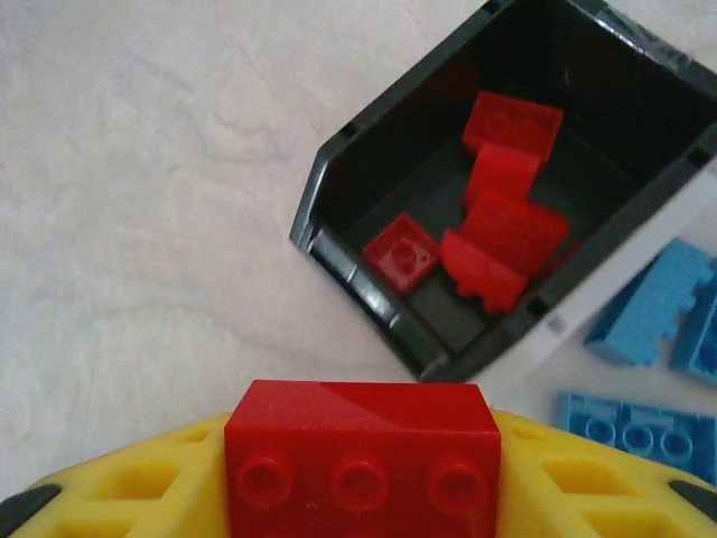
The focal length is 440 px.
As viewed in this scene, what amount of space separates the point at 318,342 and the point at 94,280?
0.17 m

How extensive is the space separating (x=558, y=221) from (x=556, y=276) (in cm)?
5.8

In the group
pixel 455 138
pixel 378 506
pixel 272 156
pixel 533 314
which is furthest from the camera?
pixel 272 156

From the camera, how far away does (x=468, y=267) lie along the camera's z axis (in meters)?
0.22

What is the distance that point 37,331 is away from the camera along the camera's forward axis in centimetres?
29.8

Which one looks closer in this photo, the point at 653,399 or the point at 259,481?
the point at 259,481

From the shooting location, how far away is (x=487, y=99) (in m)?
0.24

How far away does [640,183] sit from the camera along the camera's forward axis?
0.24 meters

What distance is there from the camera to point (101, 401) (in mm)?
278

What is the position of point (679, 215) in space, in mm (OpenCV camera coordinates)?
(128, -22, 171)

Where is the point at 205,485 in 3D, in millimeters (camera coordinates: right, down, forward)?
(-23, 33, 67)

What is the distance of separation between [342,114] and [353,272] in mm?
128

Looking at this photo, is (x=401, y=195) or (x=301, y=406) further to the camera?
(x=401, y=195)

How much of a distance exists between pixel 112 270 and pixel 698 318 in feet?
1.13

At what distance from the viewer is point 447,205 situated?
0.27 m

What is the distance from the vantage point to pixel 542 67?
238mm

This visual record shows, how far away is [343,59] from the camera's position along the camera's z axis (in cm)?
30.6

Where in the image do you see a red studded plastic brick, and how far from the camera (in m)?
(359, 424), 0.074 m

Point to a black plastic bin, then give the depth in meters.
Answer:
(337, 185), 0.222 meters
